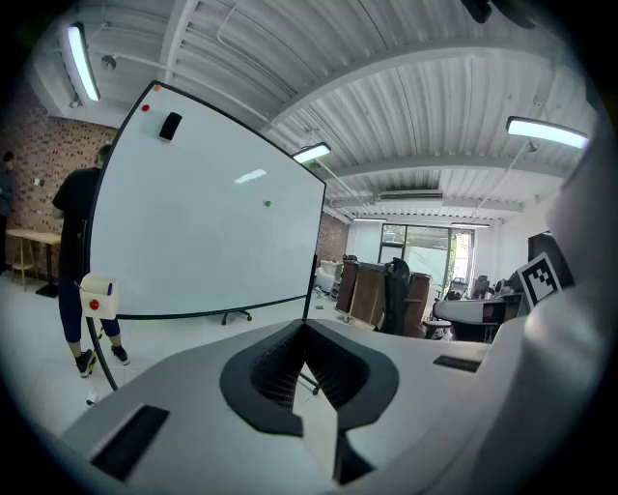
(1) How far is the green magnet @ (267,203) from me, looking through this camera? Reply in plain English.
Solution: The green magnet @ (267,203) appears at a camera distance of 0.75 m.
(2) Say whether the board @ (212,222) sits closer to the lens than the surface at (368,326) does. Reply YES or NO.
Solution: YES
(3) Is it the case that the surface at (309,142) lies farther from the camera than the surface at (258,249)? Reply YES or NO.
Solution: YES
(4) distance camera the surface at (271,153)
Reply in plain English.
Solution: Along the camera's viewing axis, the surface at (271,153) is 0.72 m out.
